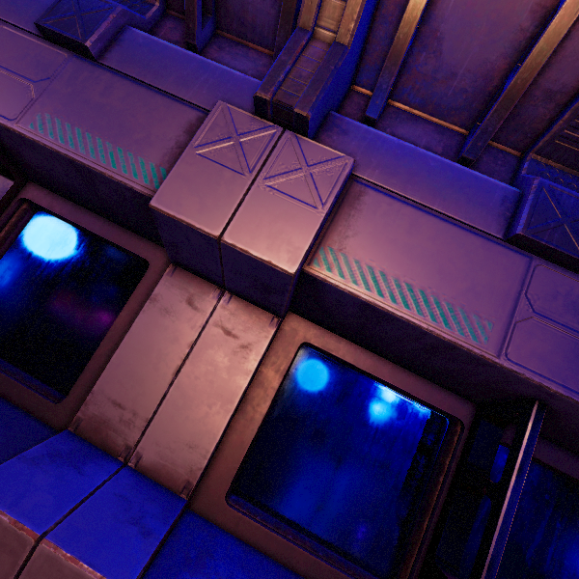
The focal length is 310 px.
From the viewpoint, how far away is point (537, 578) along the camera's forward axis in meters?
1.96

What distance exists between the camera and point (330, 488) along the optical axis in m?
2.07

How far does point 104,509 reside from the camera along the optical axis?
150cm

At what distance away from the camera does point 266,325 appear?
2.03 meters

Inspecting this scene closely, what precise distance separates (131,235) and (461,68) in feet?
7.95

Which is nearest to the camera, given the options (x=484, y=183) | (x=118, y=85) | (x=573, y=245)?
(x=573, y=245)

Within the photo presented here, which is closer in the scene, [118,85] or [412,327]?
[412,327]

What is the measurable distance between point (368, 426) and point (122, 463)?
62.8 inches

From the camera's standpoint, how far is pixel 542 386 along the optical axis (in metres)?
1.57

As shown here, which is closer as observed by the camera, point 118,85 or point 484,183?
point 484,183

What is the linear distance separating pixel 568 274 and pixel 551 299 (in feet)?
0.61

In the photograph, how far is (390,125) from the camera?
6.94ft

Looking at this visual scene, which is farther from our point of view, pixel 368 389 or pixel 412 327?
pixel 368 389

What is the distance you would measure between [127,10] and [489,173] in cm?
260

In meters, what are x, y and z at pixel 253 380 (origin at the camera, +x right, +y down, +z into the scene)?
(-0.24, 0.62, 2.06)

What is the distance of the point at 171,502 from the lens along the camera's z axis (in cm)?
171

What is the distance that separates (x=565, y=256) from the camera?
5.37 ft

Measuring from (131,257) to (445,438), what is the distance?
2687mm

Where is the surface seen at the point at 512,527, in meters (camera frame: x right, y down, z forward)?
(1.47, 1.57, 2.03)

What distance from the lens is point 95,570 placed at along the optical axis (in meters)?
1.24

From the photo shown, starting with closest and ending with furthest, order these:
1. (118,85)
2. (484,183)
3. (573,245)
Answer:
(573,245)
(484,183)
(118,85)

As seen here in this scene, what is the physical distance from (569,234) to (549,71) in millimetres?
901

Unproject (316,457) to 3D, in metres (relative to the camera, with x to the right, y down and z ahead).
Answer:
(0.18, 1.16, 2.11)
